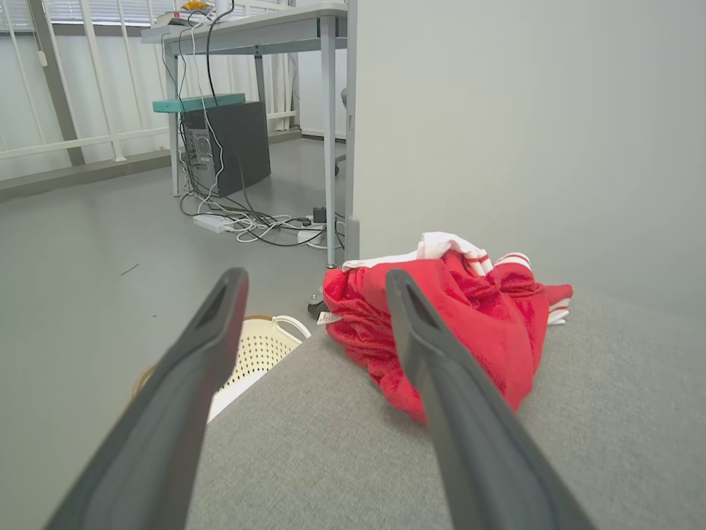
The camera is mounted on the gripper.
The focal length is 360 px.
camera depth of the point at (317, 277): 117.6 centimeters.
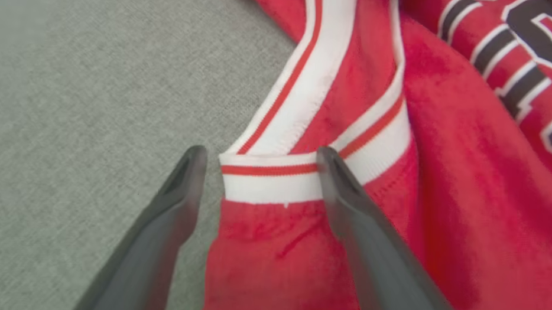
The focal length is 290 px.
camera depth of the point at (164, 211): 7.5 centimeters.
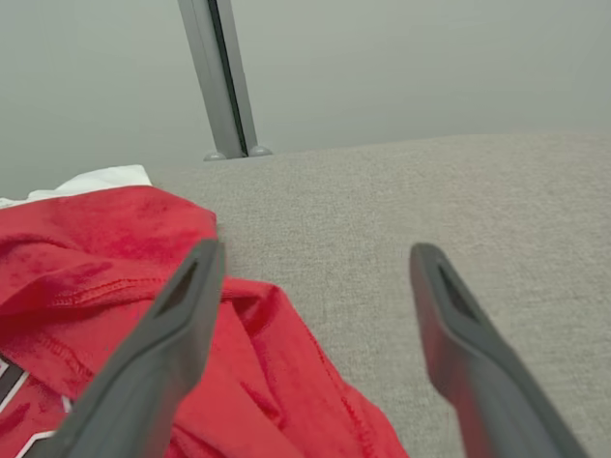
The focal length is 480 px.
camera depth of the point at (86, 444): 6.2 centimeters.
